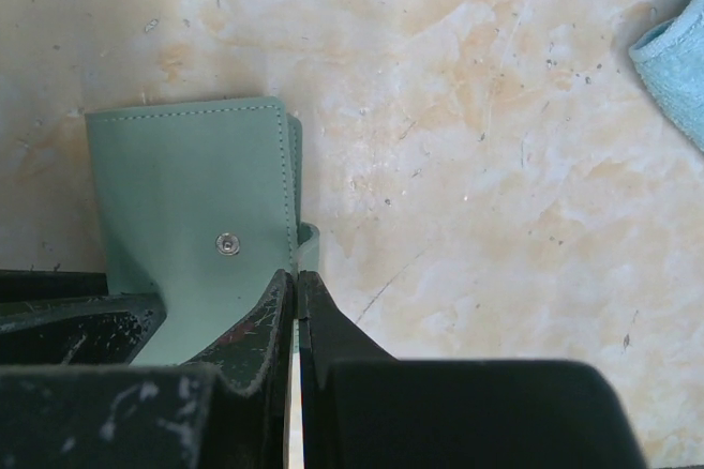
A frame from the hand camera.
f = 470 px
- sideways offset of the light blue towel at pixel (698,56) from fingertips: right: 163 millimeters
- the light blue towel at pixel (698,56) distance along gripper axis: 90 millimeters
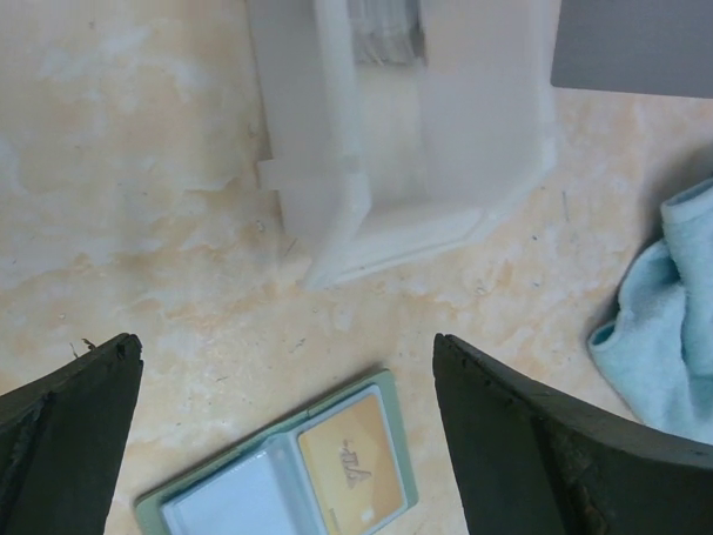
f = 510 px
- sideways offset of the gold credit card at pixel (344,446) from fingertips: right: 34 millimeters
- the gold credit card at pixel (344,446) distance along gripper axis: 35 millimeters
